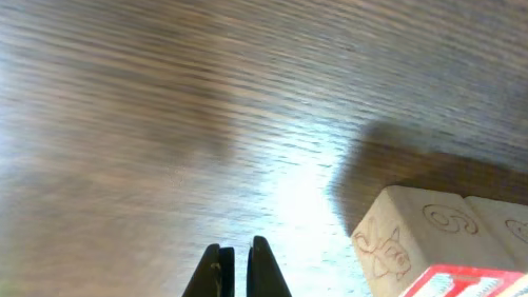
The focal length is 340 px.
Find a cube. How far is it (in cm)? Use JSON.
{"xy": [436, 265], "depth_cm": 8.7}
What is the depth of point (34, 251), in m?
0.125
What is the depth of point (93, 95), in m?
0.089
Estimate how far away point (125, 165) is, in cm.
10.4
